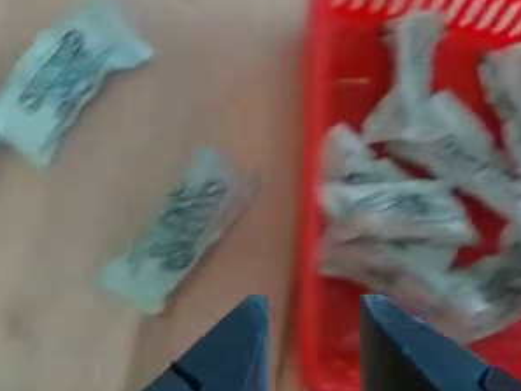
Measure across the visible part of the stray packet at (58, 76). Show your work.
Real size ~ 2.4 cm
Endpoints: (30, 50), (87, 102)
Size in pixels = sqrt((87 - 30)**2 + (102 - 50)**2) = 77 px
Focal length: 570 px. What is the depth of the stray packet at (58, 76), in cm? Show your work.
Depth = focal length * real size / size in pixels = 570 * 2.4 / 77 = 17.8 cm
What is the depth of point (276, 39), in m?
0.205
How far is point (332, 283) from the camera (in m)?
0.177
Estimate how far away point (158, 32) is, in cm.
19.7
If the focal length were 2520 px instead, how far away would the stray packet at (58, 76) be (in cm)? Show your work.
Depth = focal length * real size / size in pixels = 2520 * 2.4 / 77 = 78.5 cm
